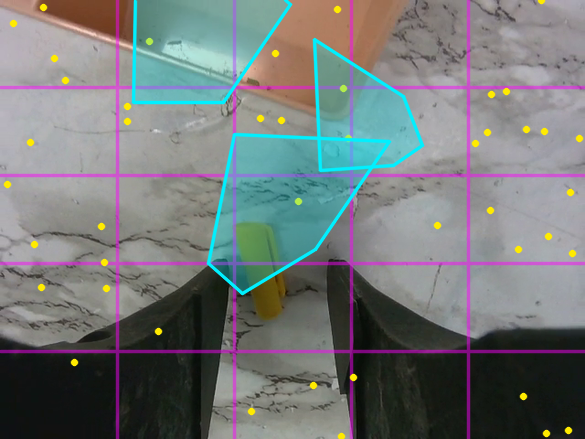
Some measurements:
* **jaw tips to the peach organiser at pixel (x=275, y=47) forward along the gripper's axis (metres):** 0.045
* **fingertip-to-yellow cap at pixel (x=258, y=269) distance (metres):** 0.008
